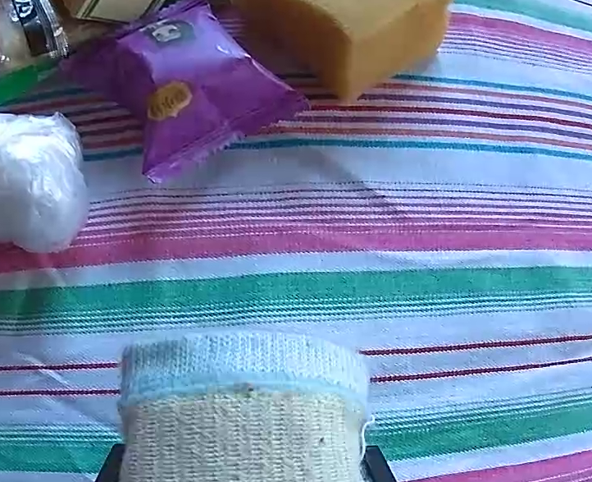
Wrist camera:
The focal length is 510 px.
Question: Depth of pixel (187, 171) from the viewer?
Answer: Approx. 16.7 cm.

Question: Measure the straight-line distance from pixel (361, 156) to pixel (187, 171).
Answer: Approx. 5.9 cm.

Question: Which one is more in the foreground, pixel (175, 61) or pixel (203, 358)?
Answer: Pixel (203, 358).

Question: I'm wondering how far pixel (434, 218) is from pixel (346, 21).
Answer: Approx. 7.1 cm.

